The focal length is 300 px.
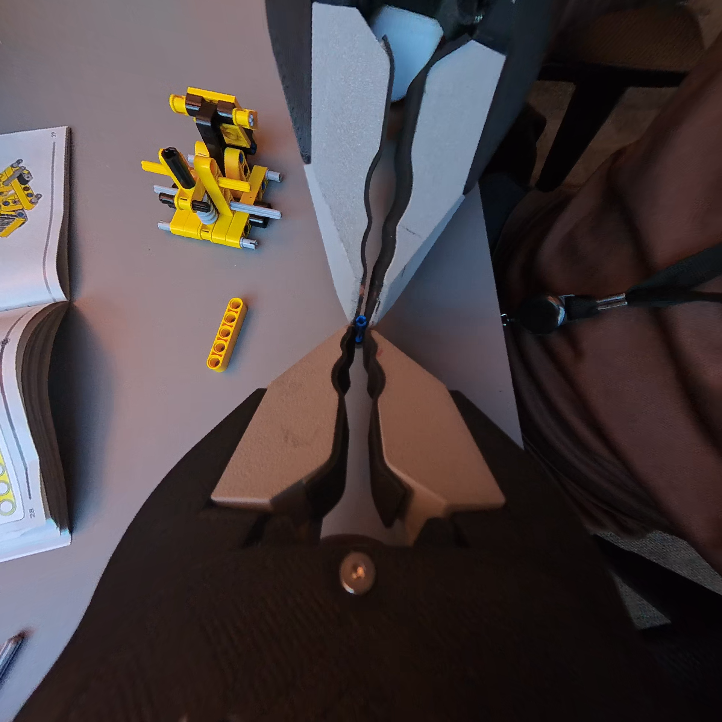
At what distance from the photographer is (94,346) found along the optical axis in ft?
0.517

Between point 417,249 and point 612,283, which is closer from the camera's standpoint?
point 417,249

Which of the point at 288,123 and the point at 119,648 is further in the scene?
the point at 288,123

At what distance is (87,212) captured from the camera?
17.6cm

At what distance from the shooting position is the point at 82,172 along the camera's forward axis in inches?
7.18

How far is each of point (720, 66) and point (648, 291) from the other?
0.406ft

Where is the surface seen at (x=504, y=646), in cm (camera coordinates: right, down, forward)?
(2.0, 4.0, 4.2)

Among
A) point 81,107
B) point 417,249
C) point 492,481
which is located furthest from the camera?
point 81,107

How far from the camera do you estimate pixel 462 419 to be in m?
0.084

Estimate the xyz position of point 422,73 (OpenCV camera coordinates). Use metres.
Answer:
(0.020, -0.094, 0.099)

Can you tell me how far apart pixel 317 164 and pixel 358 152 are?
0.049ft

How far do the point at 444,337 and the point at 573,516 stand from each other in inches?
4.57

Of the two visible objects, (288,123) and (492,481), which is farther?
(288,123)

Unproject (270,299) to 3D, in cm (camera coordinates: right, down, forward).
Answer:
(-5.0, -3.4, 16.9)

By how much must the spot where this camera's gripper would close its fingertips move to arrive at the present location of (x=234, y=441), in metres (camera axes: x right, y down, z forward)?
(-0.032, 0.036, -0.075)

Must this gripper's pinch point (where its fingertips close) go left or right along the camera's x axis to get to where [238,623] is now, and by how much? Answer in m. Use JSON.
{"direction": "left", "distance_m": 0.018}

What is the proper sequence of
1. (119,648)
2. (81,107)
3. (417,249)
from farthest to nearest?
(81,107) > (417,249) > (119,648)

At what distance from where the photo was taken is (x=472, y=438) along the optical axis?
0.079m

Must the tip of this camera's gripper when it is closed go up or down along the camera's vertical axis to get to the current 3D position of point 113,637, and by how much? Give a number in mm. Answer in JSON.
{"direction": "down", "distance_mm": 57}

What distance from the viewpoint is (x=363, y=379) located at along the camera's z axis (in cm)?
16.1

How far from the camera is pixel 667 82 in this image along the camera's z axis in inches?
12.03

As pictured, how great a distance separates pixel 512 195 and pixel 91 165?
37.8cm

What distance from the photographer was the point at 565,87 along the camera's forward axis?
1.147 metres

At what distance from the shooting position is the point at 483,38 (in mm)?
97

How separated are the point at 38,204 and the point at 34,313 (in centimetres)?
7.9

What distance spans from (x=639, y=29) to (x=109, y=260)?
19.88 inches

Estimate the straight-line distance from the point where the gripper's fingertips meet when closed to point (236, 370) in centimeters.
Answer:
6.8
